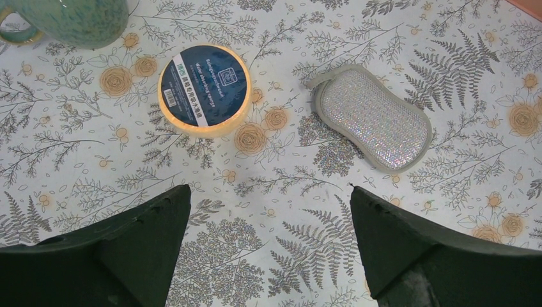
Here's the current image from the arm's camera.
Q1. In a list sorted by increasing x-coordinate, would an object exactly at the image centre come before or after the green mug near (x=77, y=20)?
A1. after

Q2. If the gripper shifted slightly left, as seen from its camera, would its distance to the green mug near (x=77, y=20) become larger or smaller?
A2. smaller

Q3. Is nudging the silvery sponge near (x=372, y=119) to the left in the camera frame the way to close the gap between it and the gripper?
A3. yes

Q4. Cutting away the image from the bottom up, is the green mug near (x=77, y=20) gone before the silvery sponge near (x=372, y=119)?
A4. no

Q5. If you were moving the silvery sponge near (x=372, y=119) instead, would you move it left or right, as the camera sees it, to put it dead centre?
A5. left

Q6. Taking image rows numbered from the bottom, is the row of the green mug near (x=77, y=20) minus the row of the silvery sponge near (x=372, y=119) positive or negative?
A6. positive

